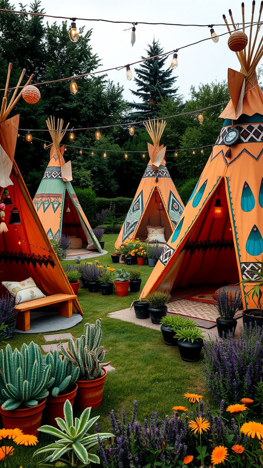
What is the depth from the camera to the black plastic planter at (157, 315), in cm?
496.9
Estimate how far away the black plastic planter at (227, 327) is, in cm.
419.9
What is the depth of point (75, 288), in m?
6.57
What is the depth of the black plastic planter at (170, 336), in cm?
421.9
